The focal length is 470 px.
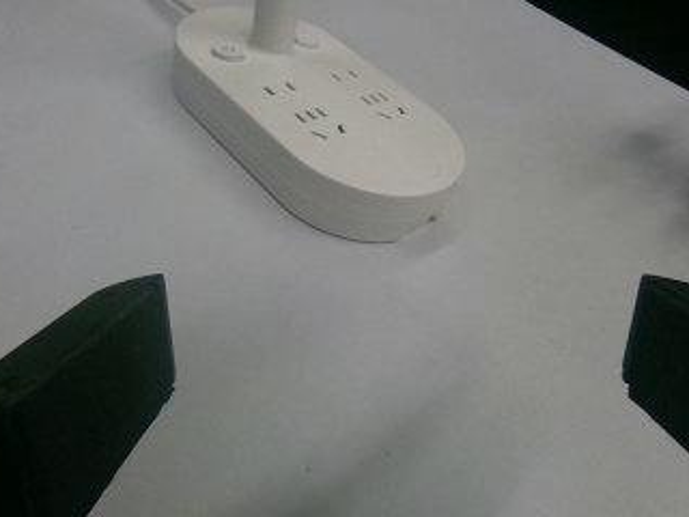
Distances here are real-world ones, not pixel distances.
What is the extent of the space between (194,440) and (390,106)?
182 mm

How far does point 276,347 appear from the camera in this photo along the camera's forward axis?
0.560 ft

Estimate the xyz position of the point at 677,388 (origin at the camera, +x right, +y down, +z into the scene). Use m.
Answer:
(0.055, 0.022, 0.076)

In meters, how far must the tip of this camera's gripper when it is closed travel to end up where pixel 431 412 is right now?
0.08

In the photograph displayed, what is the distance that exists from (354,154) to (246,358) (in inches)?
3.93

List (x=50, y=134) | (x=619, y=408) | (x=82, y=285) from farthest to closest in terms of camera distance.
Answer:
(x=50, y=134), (x=619, y=408), (x=82, y=285)

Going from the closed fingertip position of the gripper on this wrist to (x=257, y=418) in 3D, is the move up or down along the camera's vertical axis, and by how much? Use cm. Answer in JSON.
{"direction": "down", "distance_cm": 4.5}

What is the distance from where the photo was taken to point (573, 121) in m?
0.37

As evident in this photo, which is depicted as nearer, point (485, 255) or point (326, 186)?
point (326, 186)

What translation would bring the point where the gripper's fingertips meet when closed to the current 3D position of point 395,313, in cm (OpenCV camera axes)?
(0.9, 1.5, 8.1)

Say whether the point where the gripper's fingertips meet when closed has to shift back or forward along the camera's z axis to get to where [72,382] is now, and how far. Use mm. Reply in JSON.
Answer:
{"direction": "back", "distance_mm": 51}

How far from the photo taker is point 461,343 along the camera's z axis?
0.19m

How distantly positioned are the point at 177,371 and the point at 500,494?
116 millimetres

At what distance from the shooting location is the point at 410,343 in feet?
0.61

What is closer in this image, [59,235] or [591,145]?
[59,235]

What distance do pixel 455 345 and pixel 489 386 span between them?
0.068 ft

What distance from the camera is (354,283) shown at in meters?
0.20

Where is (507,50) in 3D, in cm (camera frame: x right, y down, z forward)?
(15.2, -19.3, 43.0)

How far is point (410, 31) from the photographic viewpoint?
1.318 feet

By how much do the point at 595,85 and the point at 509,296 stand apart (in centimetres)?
32.0

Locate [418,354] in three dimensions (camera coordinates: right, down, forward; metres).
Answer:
(0.030, 0.038, 0.184)

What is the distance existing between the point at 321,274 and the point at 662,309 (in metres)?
0.14

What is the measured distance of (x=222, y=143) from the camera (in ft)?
0.76

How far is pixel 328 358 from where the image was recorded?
17.3cm

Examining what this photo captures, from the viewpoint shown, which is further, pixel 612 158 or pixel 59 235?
pixel 612 158

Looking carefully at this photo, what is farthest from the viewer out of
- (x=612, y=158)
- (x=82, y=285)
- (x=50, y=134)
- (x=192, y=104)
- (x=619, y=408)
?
(x=612, y=158)

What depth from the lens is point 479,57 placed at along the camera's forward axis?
1.321 ft
